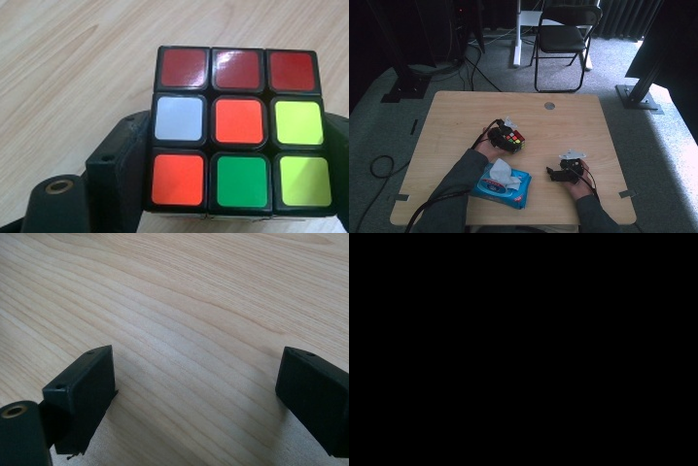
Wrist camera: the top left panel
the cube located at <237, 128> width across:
57 millimeters
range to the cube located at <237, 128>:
93 millimeters
